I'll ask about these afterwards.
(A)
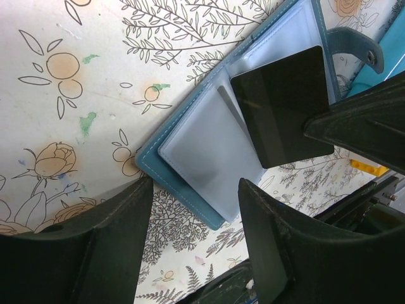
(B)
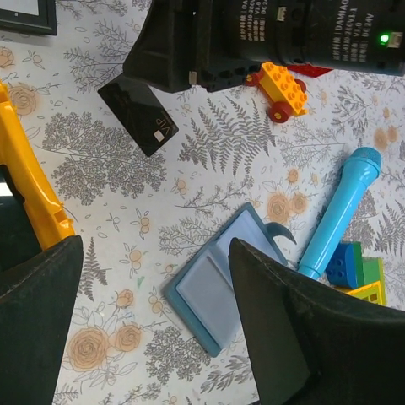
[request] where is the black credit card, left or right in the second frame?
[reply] Left.
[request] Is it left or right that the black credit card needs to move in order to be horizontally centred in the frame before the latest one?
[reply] Left.
